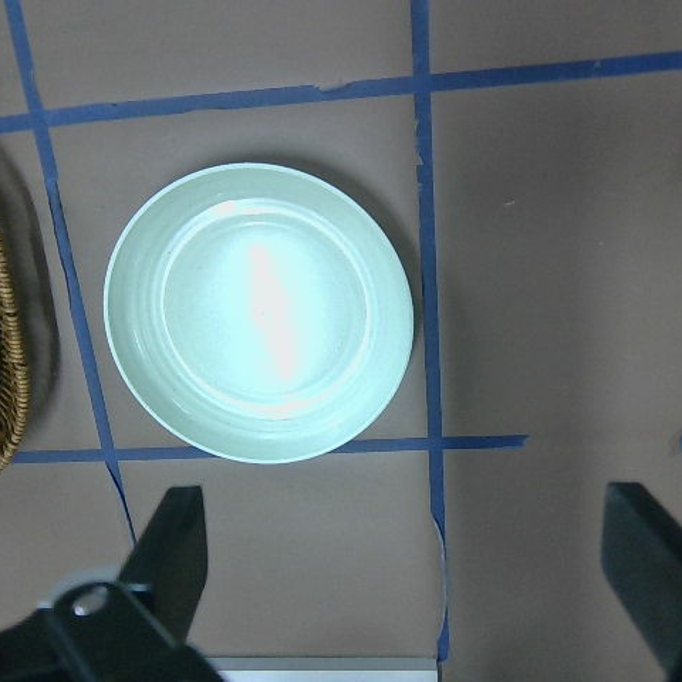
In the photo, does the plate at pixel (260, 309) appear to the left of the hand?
yes
